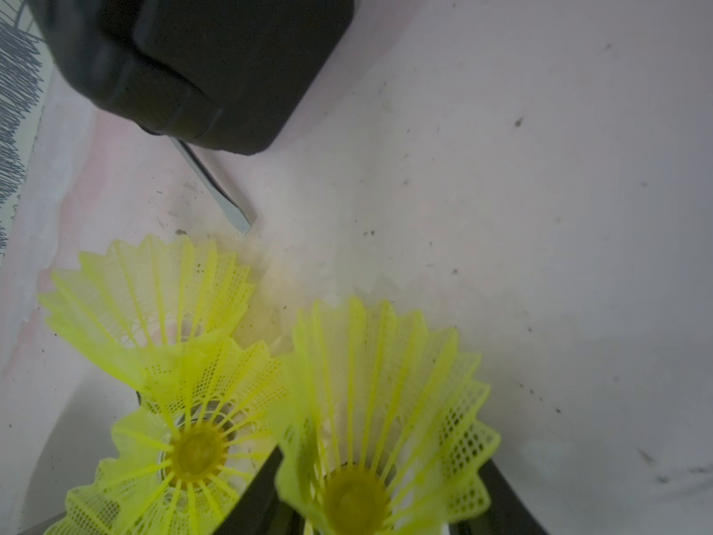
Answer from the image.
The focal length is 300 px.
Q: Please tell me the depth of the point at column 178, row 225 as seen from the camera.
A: around 16.3 cm
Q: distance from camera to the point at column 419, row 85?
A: around 9.5 cm
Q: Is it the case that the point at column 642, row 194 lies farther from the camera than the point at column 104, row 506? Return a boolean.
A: false
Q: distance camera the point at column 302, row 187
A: around 12.0 cm
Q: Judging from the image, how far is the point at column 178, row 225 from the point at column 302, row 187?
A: around 8.5 cm
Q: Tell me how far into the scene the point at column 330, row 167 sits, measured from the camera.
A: around 11.3 cm
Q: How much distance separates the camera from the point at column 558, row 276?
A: around 7.9 cm
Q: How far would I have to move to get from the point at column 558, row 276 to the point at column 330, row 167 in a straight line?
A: around 8.2 cm
